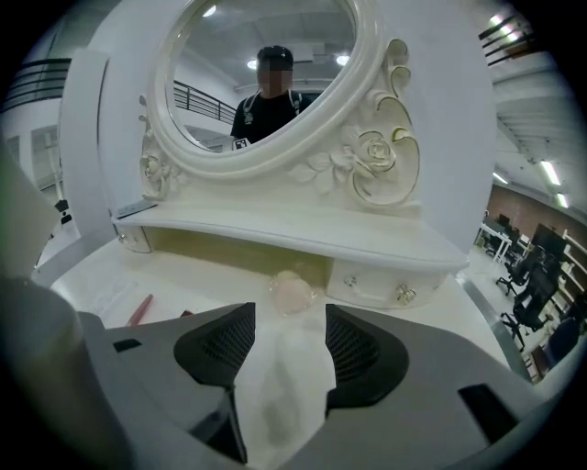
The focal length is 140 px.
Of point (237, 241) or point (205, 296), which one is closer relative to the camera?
point (205, 296)

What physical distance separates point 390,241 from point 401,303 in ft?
0.278

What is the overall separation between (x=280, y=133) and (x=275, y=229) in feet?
0.514

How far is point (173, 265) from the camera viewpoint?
0.705 ft

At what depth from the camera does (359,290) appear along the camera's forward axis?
0.151 m

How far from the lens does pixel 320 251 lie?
13.0 centimetres

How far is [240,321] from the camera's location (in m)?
0.071

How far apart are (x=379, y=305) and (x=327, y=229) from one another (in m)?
0.120

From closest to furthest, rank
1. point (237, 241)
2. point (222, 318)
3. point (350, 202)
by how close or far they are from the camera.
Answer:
1. point (222, 318)
2. point (350, 202)
3. point (237, 241)

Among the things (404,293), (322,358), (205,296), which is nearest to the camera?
(322,358)

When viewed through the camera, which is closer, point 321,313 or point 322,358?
point 322,358

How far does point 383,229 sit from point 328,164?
129mm

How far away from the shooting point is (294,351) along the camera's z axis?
116 mm

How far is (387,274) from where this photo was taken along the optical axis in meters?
0.132

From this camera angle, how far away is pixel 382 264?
0.377 feet

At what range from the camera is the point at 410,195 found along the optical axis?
0.601 ft

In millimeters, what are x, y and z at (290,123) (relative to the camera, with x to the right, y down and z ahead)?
(-2, -173, 180)

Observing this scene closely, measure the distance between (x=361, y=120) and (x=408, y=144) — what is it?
82 millimetres

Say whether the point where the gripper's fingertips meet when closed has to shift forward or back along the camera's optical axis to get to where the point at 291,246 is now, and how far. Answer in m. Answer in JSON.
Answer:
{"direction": "forward", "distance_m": 0.031}

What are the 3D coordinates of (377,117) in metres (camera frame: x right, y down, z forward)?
(0.130, -0.179, 0.151)

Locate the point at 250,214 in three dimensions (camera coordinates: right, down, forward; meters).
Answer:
(-0.061, -0.032, 0.203)

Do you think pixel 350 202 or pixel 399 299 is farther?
pixel 350 202

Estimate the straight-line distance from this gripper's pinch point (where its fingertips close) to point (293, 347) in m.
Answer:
0.063

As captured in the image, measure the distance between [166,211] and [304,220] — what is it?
27.3cm

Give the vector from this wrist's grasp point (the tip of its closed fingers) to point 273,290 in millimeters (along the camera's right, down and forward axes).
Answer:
(-18, 25, 81)

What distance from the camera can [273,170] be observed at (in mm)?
218

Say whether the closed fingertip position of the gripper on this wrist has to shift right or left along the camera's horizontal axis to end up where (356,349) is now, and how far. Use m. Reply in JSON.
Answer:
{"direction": "right", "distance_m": 0.042}
